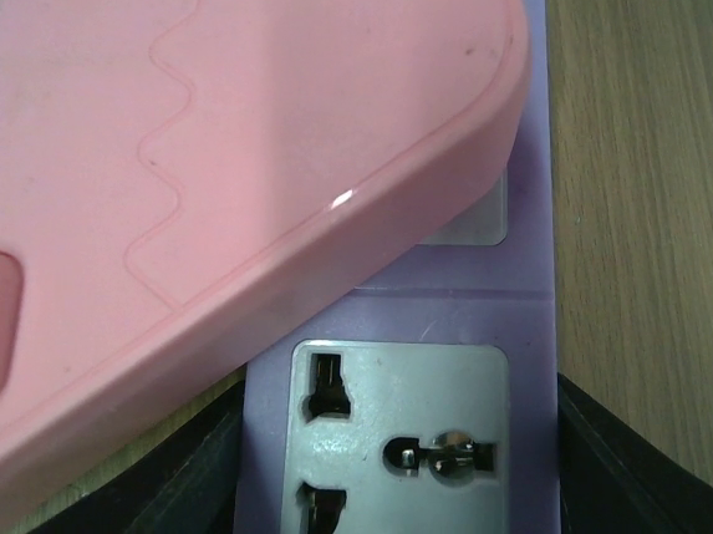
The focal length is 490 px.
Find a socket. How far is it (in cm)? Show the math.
Position in the image: (413, 459)
Opposite edges: (287, 437), (507, 439)
Apparent span = √((507 - 287)² + (439 - 437)²) = 220 px
Actual span ≈ 3.4 cm
Distance = focal length × actual span / apparent span = 490 × 3.4 / 220 = 7.6 cm
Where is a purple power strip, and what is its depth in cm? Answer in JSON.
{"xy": [444, 294], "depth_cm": 7.7}
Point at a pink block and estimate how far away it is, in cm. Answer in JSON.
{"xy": [239, 120], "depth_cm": 5.3}
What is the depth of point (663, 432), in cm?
13.0
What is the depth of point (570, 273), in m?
0.131
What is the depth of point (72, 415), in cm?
5.1
